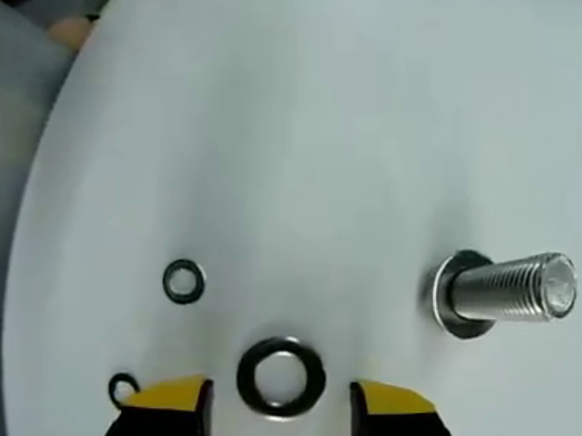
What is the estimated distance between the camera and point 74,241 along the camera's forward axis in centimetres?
13.4

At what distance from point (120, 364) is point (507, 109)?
244mm

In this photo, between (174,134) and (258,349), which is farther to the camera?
(174,134)

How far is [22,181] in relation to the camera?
0.147 metres

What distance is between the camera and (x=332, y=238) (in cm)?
13.5

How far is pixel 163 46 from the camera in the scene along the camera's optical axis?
16.3cm

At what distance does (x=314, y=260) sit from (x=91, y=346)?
0.360ft

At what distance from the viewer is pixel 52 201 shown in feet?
0.457

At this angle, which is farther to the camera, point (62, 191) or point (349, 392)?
point (62, 191)

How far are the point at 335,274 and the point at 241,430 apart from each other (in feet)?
0.255

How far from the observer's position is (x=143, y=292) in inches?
5.06

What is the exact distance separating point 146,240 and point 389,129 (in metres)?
0.123

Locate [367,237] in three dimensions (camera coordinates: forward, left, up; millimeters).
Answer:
(135, -32, -8)

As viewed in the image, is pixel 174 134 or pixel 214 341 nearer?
pixel 214 341

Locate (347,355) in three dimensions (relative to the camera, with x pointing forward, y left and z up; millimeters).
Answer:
(123, -24, -55)

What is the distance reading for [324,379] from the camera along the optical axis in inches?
4.68

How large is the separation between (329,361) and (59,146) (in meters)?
0.179

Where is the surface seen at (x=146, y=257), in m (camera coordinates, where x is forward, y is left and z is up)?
(0.132, 0.063, -0.017)

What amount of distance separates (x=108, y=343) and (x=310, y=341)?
0.297 feet

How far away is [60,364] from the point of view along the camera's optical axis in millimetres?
119

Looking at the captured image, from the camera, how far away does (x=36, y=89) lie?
148mm
